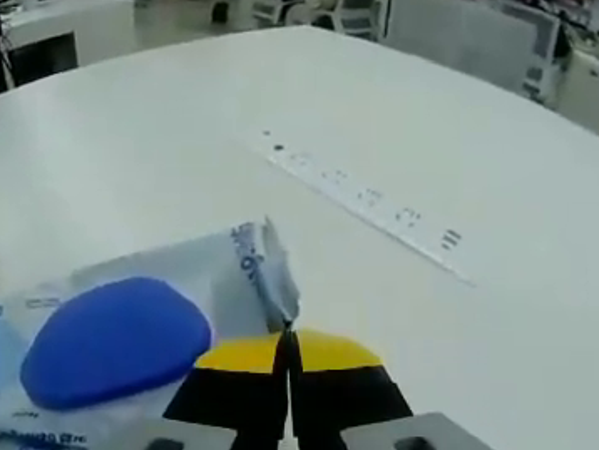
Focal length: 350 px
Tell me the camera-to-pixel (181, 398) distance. Looks like 3.0 inches.
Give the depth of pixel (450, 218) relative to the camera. About 12.1 inches from the camera.
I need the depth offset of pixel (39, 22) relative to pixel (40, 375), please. Around 44.2 inches, I think.
